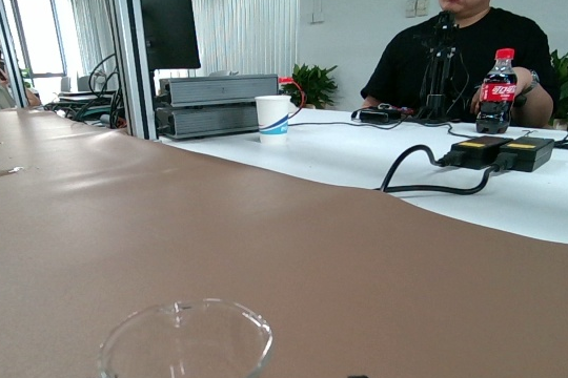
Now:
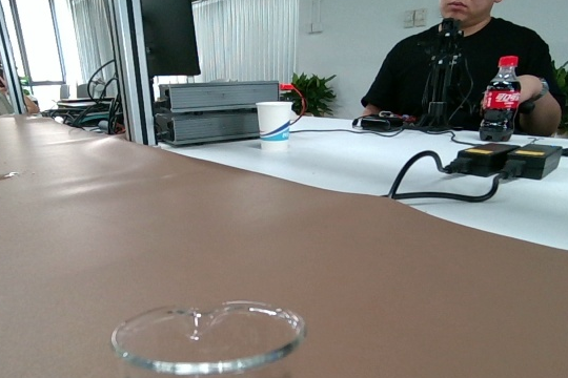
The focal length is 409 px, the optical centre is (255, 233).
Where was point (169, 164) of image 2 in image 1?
[170, 158]
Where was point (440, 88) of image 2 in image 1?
[438, 80]
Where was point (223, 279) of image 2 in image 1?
[220, 269]
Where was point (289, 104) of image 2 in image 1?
[288, 98]
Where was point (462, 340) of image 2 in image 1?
[438, 324]
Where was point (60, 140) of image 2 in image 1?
[63, 134]
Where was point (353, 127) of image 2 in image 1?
[352, 120]
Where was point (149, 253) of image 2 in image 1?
[151, 245]
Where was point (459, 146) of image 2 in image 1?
[455, 138]
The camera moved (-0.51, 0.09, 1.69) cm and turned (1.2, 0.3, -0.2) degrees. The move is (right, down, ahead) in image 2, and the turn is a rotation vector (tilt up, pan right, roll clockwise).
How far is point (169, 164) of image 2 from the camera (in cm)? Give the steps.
In image 1: (170, 158)
Lens distortion: small
With the camera's turn undone = (170, 158) rotated by (-1.2, -0.3, 0.2) degrees = (168, 166)
Shift in y = 166 - 164 = 2 px, too small to triangulate
Depth by eye ≈ 61.1 cm
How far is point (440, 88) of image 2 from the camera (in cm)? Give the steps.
In image 1: (438, 80)
Lens distortion: small
With the camera's turn undone = (438, 80) rotated by (-1.2, -0.3, 0.2) degrees = (435, 91)
Shift in x = 435 - 440 = -5 px, too small to triangulate
Depth by eye ≈ 97.8 cm
